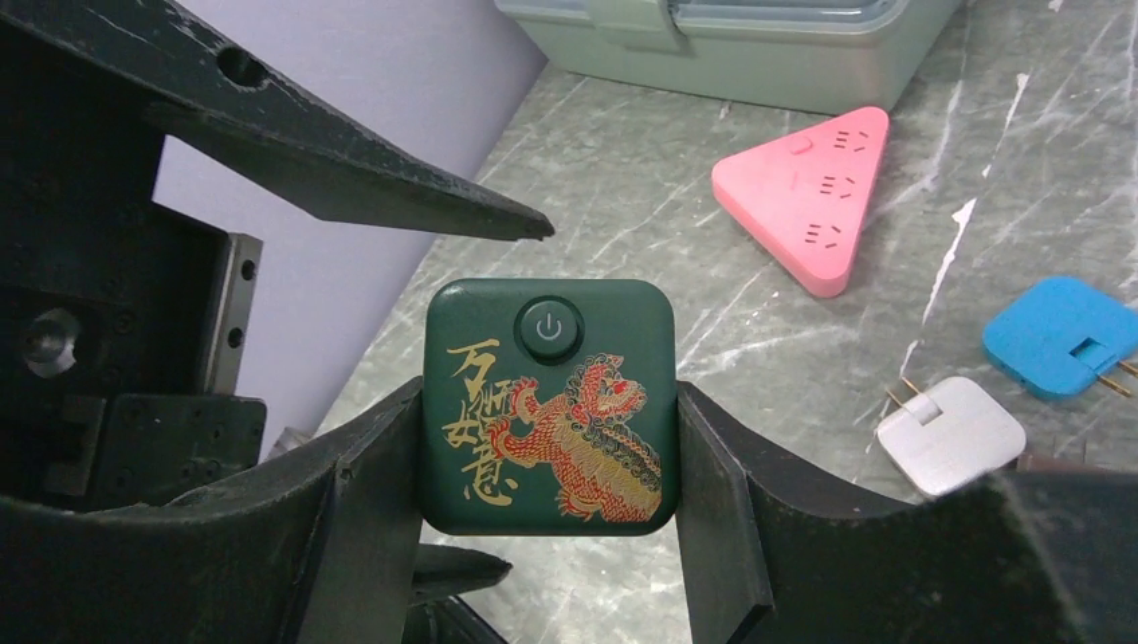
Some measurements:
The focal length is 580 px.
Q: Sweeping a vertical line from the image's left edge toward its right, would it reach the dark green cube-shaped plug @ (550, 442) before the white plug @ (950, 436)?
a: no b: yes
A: b: yes
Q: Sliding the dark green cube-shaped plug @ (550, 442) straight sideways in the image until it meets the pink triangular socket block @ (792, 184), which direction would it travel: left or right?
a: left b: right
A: b: right
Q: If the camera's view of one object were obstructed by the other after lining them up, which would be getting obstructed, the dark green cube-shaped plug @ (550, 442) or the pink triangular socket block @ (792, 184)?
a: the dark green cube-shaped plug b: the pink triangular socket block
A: b: the pink triangular socket block
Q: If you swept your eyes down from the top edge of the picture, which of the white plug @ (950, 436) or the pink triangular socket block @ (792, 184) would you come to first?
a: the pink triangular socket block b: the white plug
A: a: the pink triangular socket block
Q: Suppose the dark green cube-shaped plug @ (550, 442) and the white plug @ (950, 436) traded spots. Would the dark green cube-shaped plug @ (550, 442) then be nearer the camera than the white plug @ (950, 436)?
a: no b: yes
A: a: no
